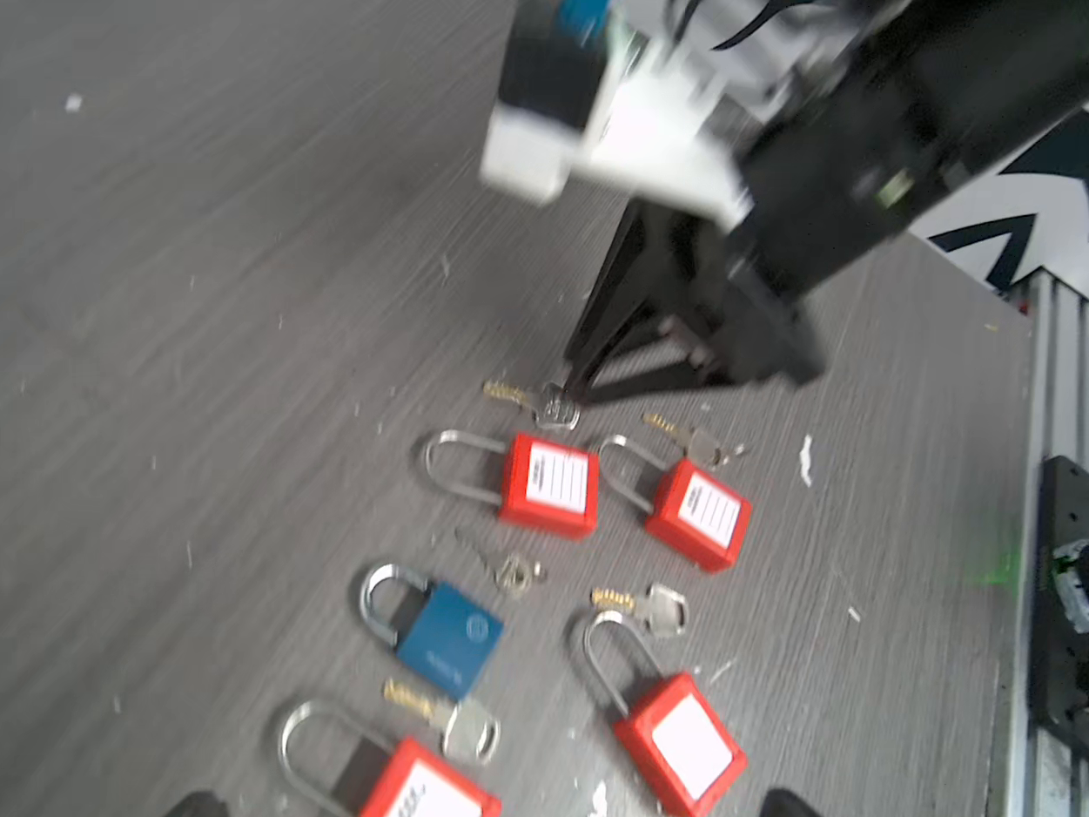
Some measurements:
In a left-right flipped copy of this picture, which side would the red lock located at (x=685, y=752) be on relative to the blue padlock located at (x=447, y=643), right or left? left
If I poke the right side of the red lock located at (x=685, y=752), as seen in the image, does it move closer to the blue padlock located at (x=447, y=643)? yes
